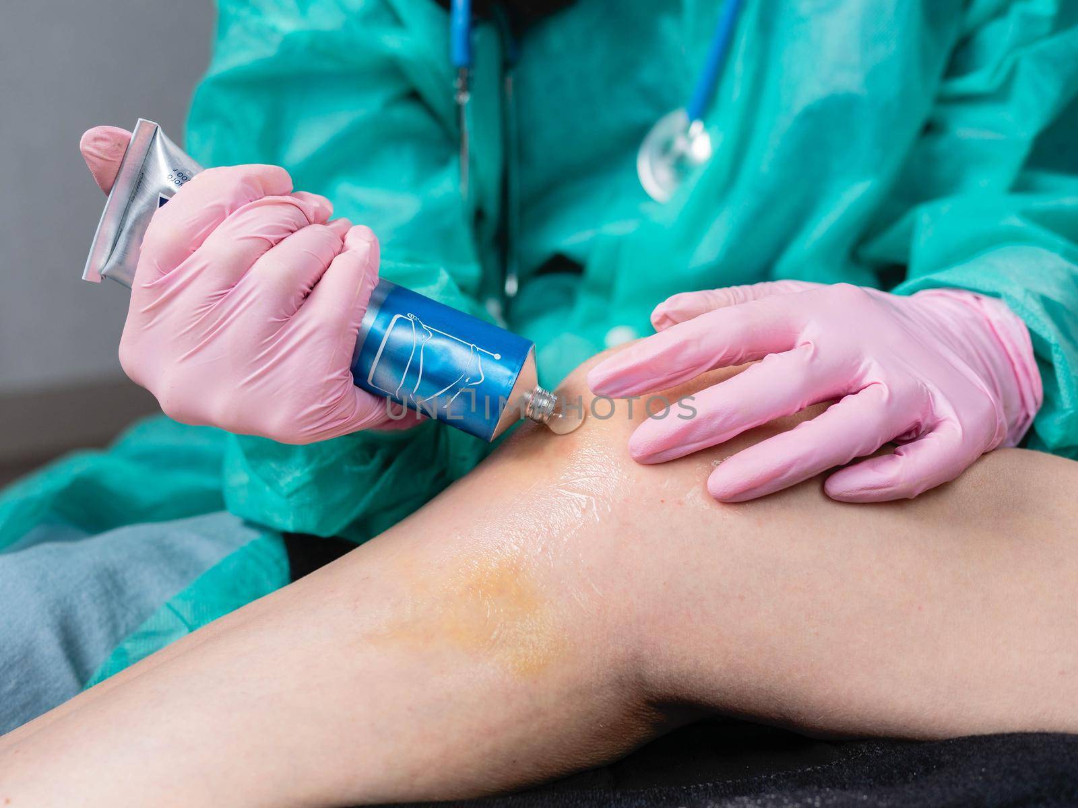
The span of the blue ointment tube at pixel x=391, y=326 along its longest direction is 16.9 cm.
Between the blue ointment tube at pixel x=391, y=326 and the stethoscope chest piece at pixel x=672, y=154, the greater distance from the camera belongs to the stethoscope chest piece.
